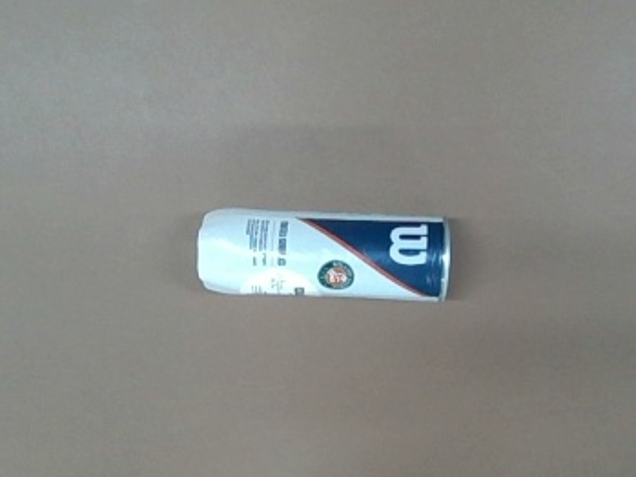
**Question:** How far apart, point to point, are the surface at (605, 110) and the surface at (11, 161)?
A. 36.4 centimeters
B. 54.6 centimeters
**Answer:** B. 54.6 centimeters

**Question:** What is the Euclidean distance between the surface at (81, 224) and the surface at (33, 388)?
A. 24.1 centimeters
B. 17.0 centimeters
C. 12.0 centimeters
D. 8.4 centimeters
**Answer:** B. 17.0 centimeters

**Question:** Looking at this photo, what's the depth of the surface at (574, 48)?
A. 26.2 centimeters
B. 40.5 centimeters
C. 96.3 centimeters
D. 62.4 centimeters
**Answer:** D. 62.4 centimeters

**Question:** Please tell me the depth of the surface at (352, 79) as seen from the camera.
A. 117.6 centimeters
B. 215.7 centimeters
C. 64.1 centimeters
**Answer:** C. 64.1 centimeters

